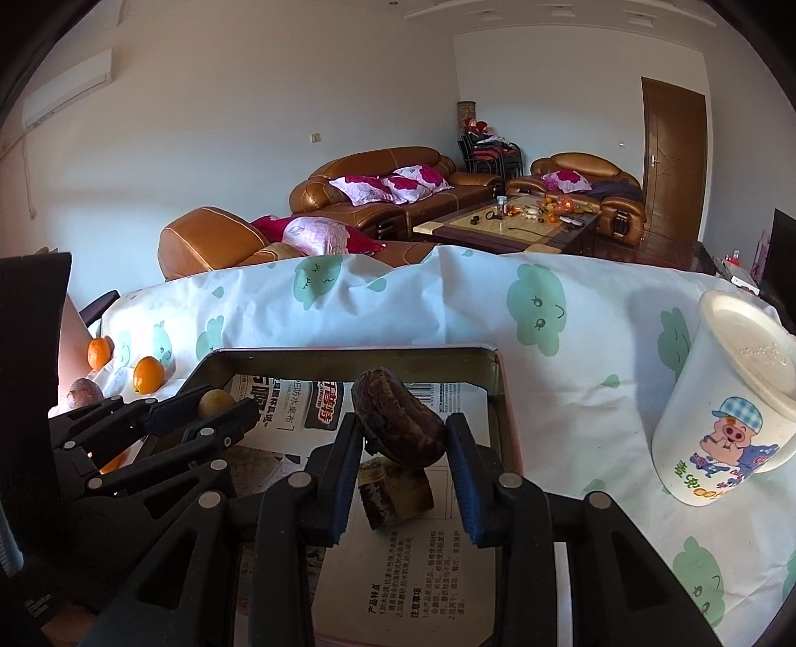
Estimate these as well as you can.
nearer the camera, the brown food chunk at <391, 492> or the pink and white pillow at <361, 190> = The brown food chunk.
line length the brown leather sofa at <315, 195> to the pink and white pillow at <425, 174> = 112.8 centimetres.
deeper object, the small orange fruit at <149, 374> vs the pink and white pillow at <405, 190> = The pink and white pillow.
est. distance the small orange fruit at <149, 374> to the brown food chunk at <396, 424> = 27.7 centimetres.
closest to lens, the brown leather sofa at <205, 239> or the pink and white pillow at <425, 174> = The brown leather sofa.
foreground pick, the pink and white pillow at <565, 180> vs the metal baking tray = The metal baking tray.
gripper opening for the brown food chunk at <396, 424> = 2.7 centimetres.
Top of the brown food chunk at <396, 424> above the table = 7.5 centimetres.
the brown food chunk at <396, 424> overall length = 4.1 centimetres.
